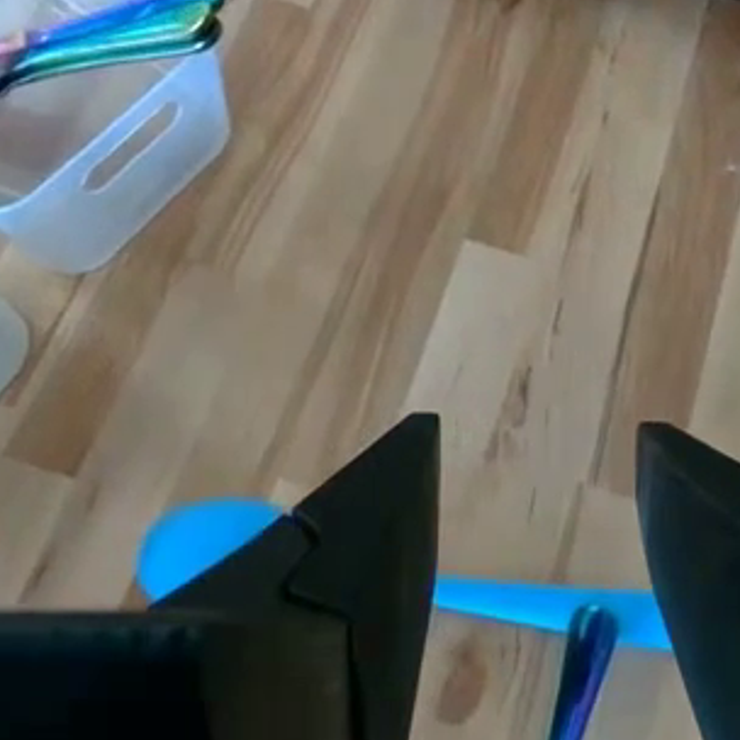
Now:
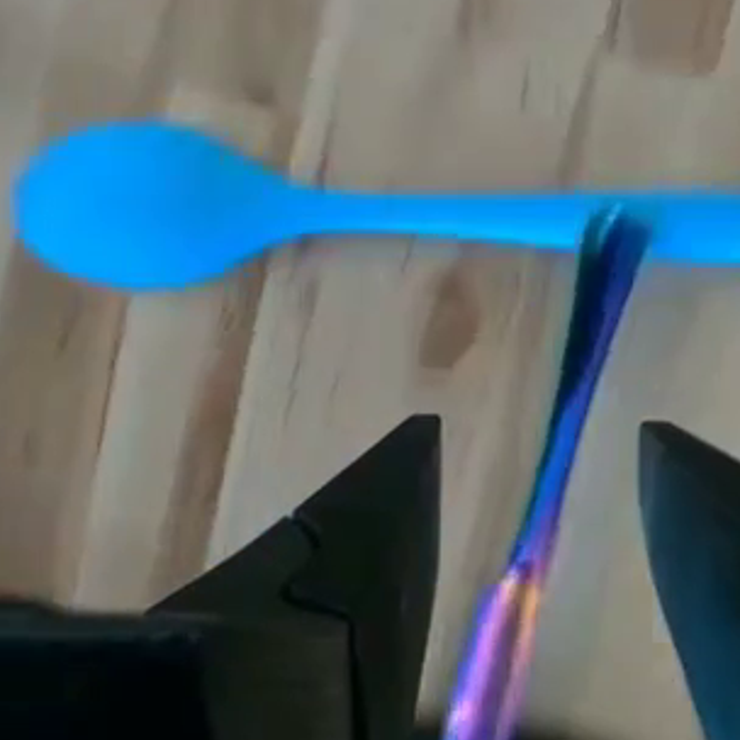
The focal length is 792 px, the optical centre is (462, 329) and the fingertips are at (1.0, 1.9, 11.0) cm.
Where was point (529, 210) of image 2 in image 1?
[531, 599]
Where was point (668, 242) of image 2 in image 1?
[634, 633]
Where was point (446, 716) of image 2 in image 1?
out of view
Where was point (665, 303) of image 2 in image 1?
[632, 686]
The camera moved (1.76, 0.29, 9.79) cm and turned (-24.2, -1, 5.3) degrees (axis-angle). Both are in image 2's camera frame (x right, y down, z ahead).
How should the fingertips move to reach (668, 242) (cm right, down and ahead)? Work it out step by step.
Same point in image 1: (634, 633)
Lens distortion: small, but the point shifts too little to triangulate reliably
Depth ≈ 25.7 cm
Right of the camera = (x - centre x) · depth / focal length = (668 - 462) · 25.7 / 792 = 6.7 cm
Down from the camera = (y - centre y) · depth / focal length = (242 - 329) · 25.7 / 792 = -2.8 cm
From the fingertips = (right, down, depth) - fingertips = (6.7, -2.8, 25.7) - (1.0, 1.9, 11.0) = (5.7, -4.7, 14.7) cm
Would the fingertips close on that exact spot? no
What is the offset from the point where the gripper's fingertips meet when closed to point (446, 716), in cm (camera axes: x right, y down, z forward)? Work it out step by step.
Same point in image 1: out of view, so can't triangulate
Depth ≈ 27.9 cm
Right of the camera ≈ -0.6 cm
Down from the camera ≈ 13.8 cm
From the fingertips = (right, down, depth) - fingertips = (-0.6, 13.8, 27.9) - (1.0, 1.9, 11.0) = (-1.6, 11.9, 16.9) cm
Would the fingertips close on that exact spot? no
